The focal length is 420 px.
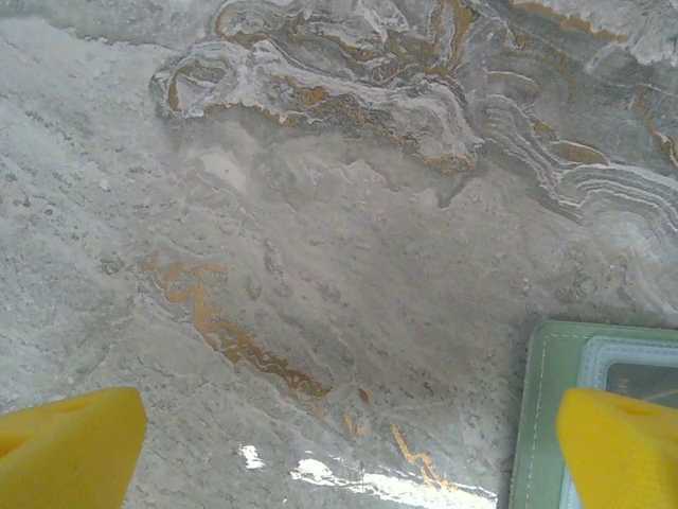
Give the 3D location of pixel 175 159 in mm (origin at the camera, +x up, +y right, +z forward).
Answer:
(30, -54, 132)

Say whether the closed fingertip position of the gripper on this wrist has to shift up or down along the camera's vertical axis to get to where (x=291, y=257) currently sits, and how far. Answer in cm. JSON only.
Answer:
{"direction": "up", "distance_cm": 3.4}

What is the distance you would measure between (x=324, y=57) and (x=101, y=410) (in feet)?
0.365

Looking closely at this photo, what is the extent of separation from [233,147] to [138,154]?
0.104 feet

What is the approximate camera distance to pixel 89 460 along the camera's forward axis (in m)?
0.076

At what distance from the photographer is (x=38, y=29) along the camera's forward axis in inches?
5.35

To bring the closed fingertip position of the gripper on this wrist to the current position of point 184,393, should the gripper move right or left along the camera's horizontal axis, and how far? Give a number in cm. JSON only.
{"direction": "left", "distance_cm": 5.2}

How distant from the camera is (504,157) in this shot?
12.4 centimetres

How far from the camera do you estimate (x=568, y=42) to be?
123mm

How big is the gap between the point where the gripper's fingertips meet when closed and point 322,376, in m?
0.036

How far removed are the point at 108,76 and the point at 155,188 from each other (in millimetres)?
40

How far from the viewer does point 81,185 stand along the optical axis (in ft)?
0.441

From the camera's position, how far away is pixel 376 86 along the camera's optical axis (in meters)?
0.127

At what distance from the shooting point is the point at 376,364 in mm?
127

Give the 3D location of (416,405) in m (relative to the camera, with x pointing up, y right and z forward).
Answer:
(-0.046, 0.022, 0.126)

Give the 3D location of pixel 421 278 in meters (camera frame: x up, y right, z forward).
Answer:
(-0.007, 0.023, 0.126)

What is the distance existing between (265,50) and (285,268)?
69 mm

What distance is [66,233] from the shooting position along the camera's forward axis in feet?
0.442

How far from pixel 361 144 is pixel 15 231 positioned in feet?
0.386

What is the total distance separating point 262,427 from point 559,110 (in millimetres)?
132

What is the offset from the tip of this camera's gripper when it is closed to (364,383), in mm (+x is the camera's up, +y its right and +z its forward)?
(-4, 5, 34)

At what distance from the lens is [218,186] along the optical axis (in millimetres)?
131
